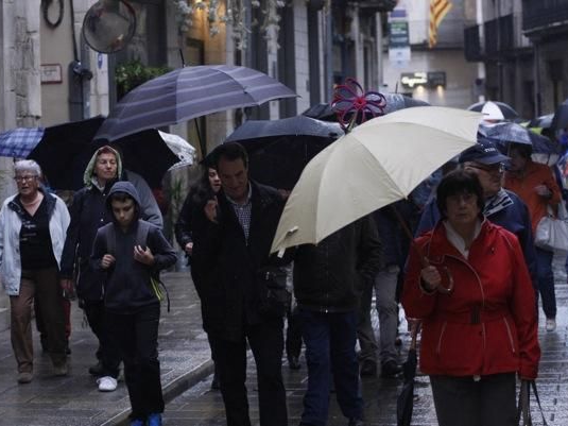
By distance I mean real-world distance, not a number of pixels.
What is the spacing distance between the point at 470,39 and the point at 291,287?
5405 cm

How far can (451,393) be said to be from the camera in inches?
273

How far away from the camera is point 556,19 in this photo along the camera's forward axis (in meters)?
47.8

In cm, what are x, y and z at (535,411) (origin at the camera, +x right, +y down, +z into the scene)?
(165, 130, 1013)

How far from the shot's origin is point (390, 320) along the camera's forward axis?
38.8 feet

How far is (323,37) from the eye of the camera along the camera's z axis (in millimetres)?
34664

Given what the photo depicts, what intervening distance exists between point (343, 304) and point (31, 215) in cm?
340

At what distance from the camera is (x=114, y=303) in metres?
9.79

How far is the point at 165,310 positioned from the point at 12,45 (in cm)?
316

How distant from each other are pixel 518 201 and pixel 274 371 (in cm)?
172

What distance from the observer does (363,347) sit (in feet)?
38.8

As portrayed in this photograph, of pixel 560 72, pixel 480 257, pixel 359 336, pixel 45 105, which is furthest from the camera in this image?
pixel 560 72

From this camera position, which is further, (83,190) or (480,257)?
(83,190)

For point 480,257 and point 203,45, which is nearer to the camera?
point 480,257

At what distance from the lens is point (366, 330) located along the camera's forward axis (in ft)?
38.5

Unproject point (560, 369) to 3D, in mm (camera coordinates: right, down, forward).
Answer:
(2108, 1192, 11797)

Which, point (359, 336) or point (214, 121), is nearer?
point (359, 336)

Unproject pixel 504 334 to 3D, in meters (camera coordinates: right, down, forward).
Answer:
(0.98, 0.54, 6.88)

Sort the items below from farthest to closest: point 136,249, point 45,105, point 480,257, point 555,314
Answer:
point 45,105 → point 555,314 → point 136,249 → point 480,257

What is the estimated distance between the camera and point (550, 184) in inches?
552

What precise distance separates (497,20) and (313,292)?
51.8m

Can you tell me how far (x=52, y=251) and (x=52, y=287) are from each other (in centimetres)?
28

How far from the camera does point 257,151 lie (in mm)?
11210
